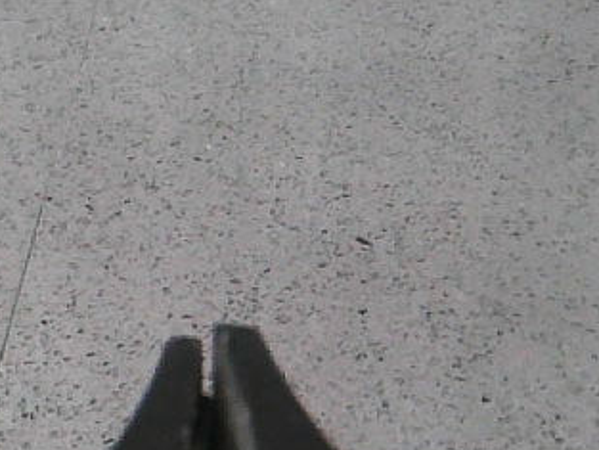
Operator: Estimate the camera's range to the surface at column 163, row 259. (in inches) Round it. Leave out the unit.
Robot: 13
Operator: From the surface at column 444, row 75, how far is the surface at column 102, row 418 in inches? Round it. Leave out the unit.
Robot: 9
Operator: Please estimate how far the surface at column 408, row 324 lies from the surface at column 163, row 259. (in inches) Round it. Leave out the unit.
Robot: 4
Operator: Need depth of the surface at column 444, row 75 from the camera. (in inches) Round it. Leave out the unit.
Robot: 17
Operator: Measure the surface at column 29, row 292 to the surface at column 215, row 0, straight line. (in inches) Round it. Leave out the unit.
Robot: 8
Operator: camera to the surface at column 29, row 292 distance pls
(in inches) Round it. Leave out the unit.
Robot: 13
